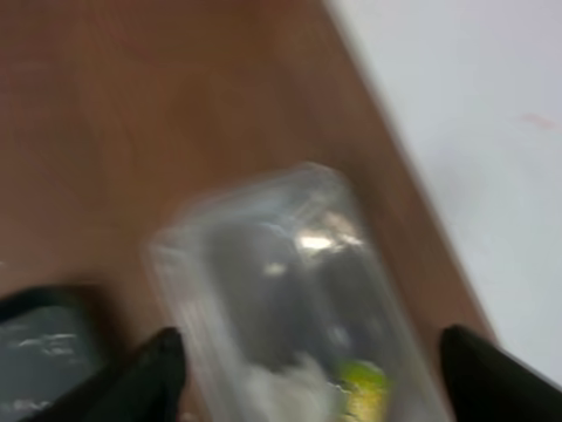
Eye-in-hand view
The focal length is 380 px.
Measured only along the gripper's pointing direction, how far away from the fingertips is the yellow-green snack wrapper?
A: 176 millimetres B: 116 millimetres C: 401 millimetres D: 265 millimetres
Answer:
A
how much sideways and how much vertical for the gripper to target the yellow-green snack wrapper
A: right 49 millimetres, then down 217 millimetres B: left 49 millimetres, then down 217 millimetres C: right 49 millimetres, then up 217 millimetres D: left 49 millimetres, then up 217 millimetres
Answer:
A
